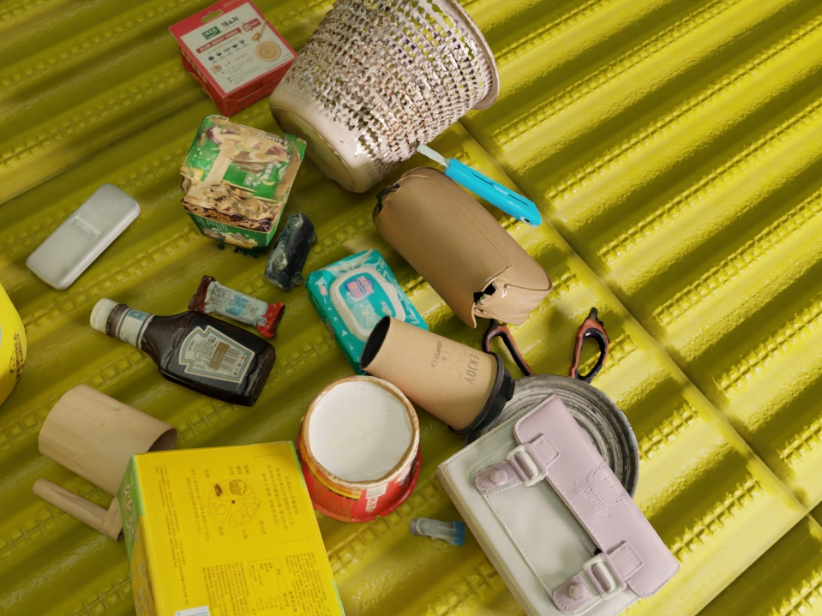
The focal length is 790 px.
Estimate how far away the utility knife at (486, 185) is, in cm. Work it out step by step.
Opposite edges: (417, 150), (541, 219)
Actual size across the view ≈ 16.2 cm
Size in the image = √((541 − 417)² + (219 − 150)²) = 142 px
Depth = focal length × actual size / size in the image = 790 × 16.2 / 142 = 90.1 cm
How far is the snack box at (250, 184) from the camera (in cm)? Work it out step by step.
Opposite edges: (255, 128), (214, 239)
Actual size across the view ≈ 13.2 cm
Size in the image = √((255 − 214)² + (239 − 128)²) = 118 px
Depth = focal length × actual size / size in the image = 790 × 13.2 / 118 = 88.4 cm
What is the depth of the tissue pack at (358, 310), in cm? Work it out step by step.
Opposite edges: (305, 285), (361, 371)
Actual size across the view ≈ 11.1 cm
Size in the image = √((361 − 305)² + (371 − 285)²) = 103 px
Depth = focal length × actual size / size in the image = 790 × 11.1 / 103 = 85.1 cm
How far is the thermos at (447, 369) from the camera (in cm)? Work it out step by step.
Opposite edges: (374, 327), (501, 411)
Actual size across the view ≈ 15.4 cm
Size in the image = √((501 − 374)² + (411 − 327)²) = 152 px
Depth = focal length × actual size / size in the image = 790 × 15.4 / 152 = 80.0 cm
